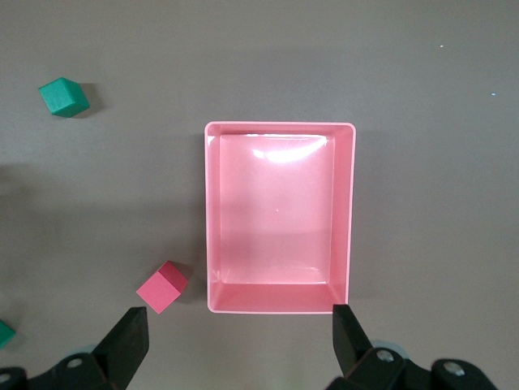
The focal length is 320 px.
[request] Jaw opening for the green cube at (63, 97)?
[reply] 6 centimetres
